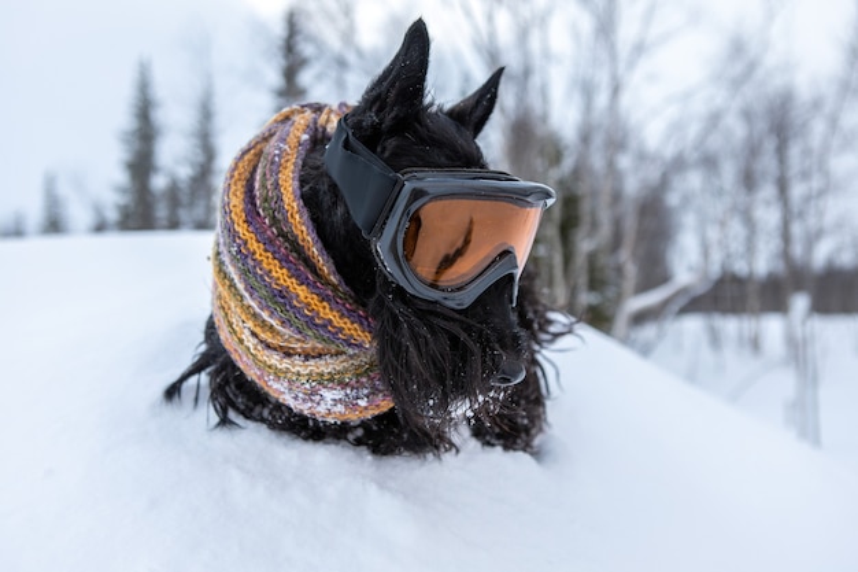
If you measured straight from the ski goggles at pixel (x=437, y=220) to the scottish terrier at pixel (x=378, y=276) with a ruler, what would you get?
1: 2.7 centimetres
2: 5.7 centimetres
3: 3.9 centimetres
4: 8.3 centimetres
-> 4
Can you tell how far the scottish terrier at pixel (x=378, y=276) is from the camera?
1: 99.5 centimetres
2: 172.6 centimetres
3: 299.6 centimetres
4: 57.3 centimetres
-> 4
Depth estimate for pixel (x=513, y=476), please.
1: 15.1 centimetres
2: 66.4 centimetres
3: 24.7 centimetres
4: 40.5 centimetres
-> 2
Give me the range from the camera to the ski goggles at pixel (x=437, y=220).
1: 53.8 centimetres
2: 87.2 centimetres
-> 1
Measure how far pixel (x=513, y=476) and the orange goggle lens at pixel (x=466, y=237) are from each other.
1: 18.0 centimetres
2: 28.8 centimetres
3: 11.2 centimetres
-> 2
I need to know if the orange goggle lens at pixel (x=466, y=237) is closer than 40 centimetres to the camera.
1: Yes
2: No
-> 2
